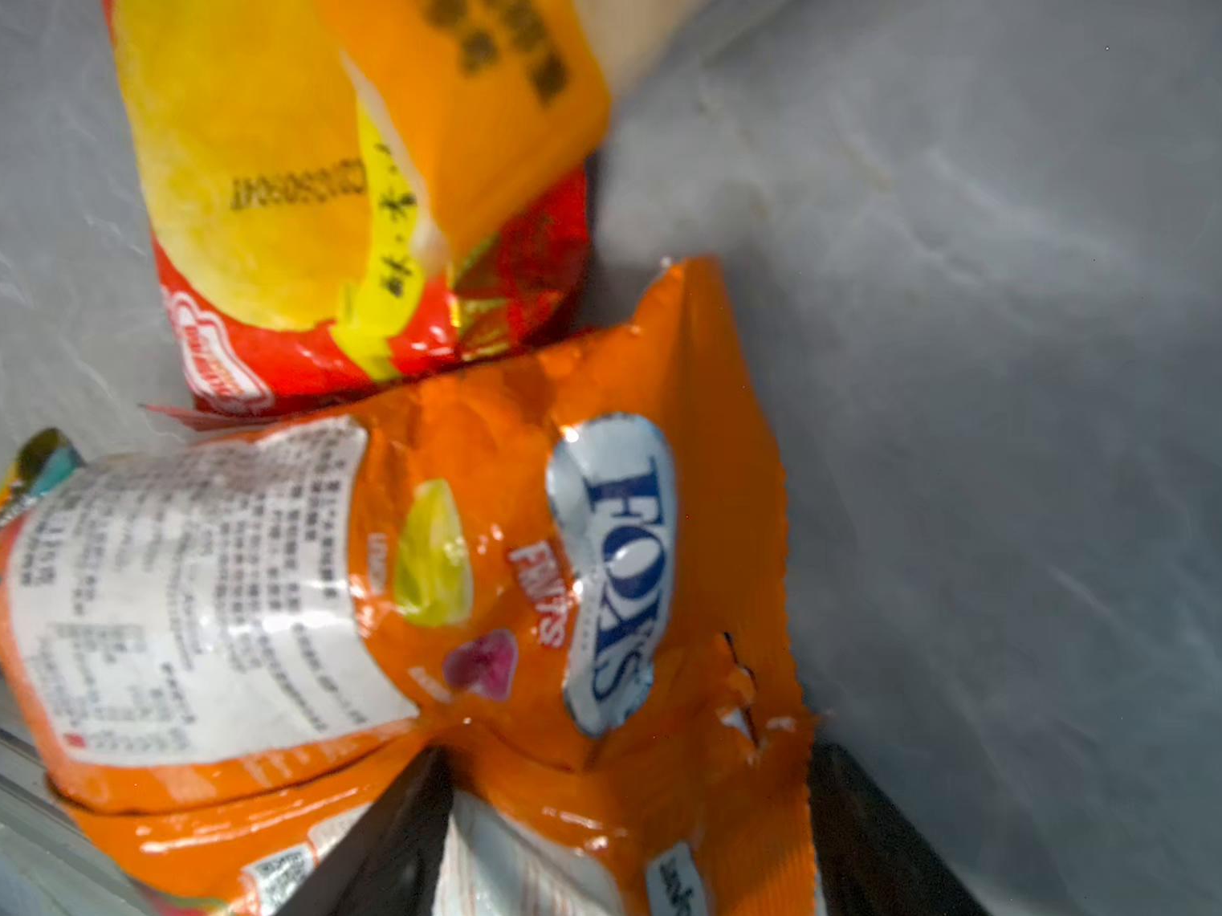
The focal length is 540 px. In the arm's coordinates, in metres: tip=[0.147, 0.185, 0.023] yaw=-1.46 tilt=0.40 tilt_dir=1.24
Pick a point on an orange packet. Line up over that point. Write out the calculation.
Orange packet: pixel (511, 567)
Where the gripper would land: (623, 775)
Error right in the picture: about -0.006 m
Error up in the picture: about 0.047 m
Picture right, in the arm's axes = (cos(yaw), sin(yaw)) = (cos(-1.46), sin(-1.46)) = (0.111, -0.994)
Picture up, in the arm's axes = (-sin(yaw), cos(yaw)) = (0.994, 0.111)
Move = error right * picture right + error up * picture up = -0.006 * (0.111, -0.994) + 0.047 * (0.994, 0.111) = (0.046, 0.011) m
Target = tip + move = (0.147, 0.185) + (0.046, 0.011) = (0.193, 0.196) m
Distance to move = sqrt(0.046^2 + 0.011^2) = 0.047 m
Lined up already (within 0.02 m)? 0.047 >= 0.02, so no
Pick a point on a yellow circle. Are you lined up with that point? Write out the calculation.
Yellow circle: pixel (343, 209)
Where the gripper would land: (623, 775)
Error right in the picture: about -0.038 m
Error up in the picture: about 0.086 m
Picture right, in the arm's axes = (cos(yaw), sin(yaw)) = (cos(-1.46), sin(-1.46)) = (0.111, -0.994)
Picture up, in the arm's axes = (-sin(yaw), cos(yaw)) = (0.994, 0.111)
Move = error right * picture right + error up * picture up = -0.038 * (0.111, -0.994) + 0.086 * (0.994, 0.111) = (0.081, 0.047) m
Target = tip + move = (0.147, 0.185) + (0.081, 0.047) = (0.228, 0.232) m
Distance to move = sqrt(0.081^2 + 0.047^2) = 0.094 m
Lined up (within 0.02 m)? 0.094 >= 0.02, so no
